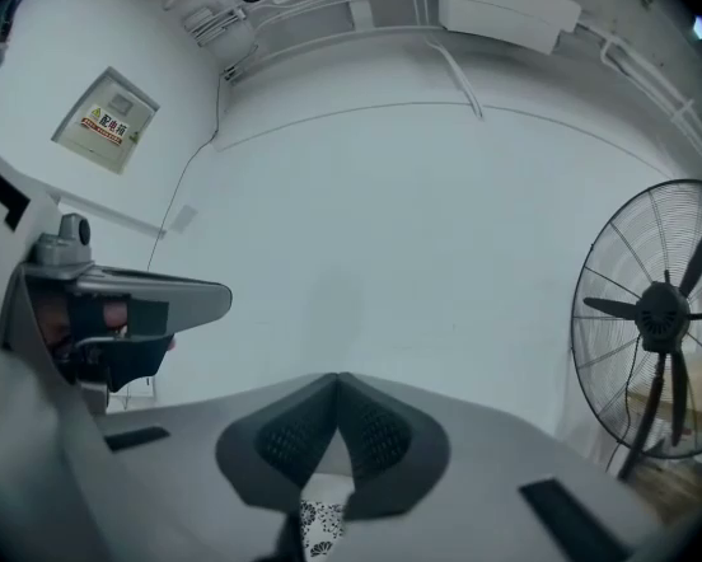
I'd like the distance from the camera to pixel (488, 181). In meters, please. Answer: 0.665
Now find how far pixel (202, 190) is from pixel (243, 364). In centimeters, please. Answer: 110.2
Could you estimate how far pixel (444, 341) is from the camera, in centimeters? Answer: 62.4
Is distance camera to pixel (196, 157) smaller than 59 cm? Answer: No
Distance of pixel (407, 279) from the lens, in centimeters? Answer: 68.0
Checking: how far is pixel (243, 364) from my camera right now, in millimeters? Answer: 740
